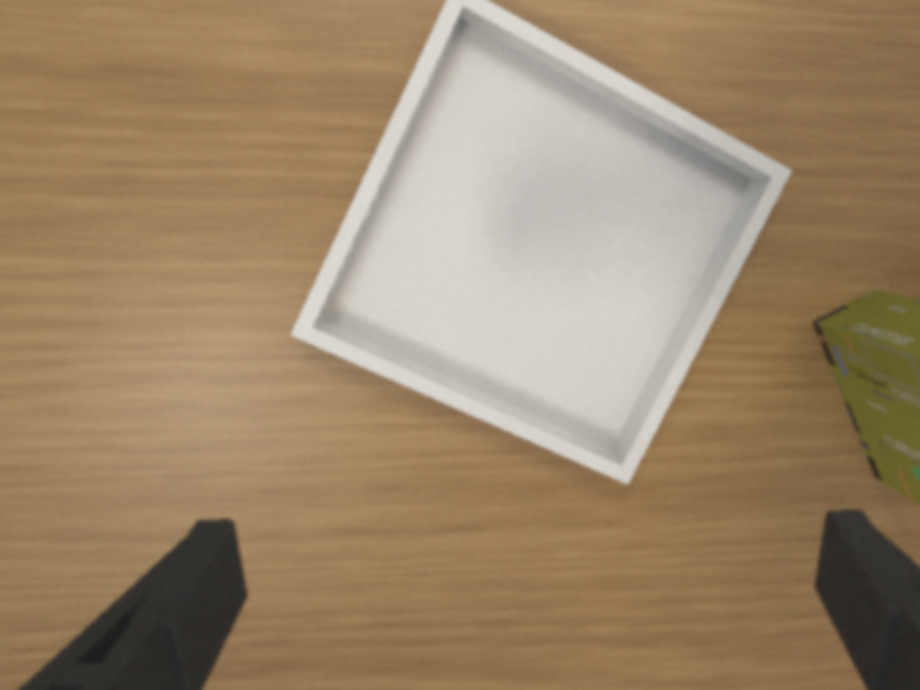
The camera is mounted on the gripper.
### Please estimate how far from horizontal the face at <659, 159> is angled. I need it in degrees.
0

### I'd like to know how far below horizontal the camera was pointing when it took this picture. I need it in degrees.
79

